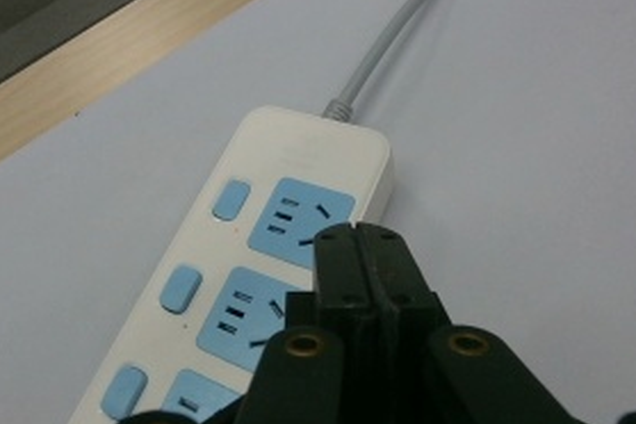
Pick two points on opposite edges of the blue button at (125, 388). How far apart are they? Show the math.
True span ≈ 1.8 cm
Opposite edges: (112, 415), (135, 368)
Span in the image = √((135 − 112)² + (415 − 368)²) = 52 px
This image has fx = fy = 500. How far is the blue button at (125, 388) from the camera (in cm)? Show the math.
Distance = focal length × true span ÷ span in the image = 500 × 1.8 ÷ 52 = 17.3 cm
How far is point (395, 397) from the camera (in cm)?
8.0
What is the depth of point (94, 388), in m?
0.183
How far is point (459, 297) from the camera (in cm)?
20.3
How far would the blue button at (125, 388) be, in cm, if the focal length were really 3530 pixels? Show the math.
Distance = focal length × true span ÷ span in the image = 3530 × 1.8 ÷ 52 = 122.2 cm
